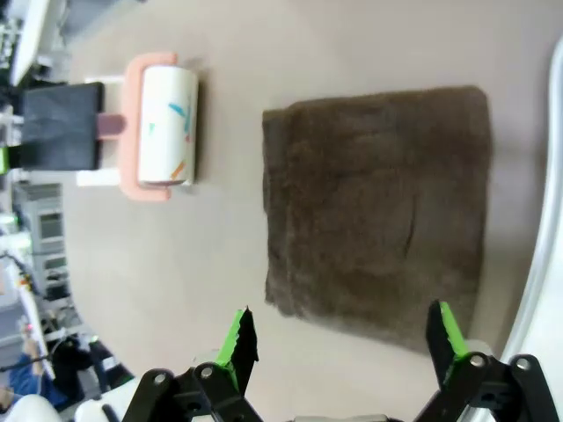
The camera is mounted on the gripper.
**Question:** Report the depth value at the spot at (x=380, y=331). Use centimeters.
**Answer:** 20.1 centimeters from the camera.

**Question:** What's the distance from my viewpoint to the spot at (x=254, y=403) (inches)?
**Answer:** It's roughly 11.7 inches from the lens.

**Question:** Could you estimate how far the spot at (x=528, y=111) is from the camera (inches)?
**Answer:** Maybe 5.4 inches.

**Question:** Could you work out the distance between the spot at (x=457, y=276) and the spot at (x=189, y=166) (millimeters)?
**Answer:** Looks like 231 millimeters.

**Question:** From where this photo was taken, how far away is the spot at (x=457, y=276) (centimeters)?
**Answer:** About 16.7 centimeters.

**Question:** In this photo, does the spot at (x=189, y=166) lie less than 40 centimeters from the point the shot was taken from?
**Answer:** Yes.

